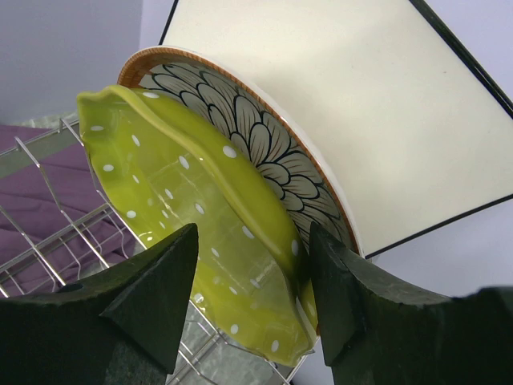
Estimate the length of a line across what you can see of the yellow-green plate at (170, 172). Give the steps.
Physical span ~ 17.2 cm
Opposite edges: (101, 91), (314, 339)
Apparent span = sqrt((314 - 101)**2 + (339 - 91)**2) = 327 px
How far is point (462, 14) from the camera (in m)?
0.14
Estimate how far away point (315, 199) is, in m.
0.18
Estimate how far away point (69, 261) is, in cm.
48.6
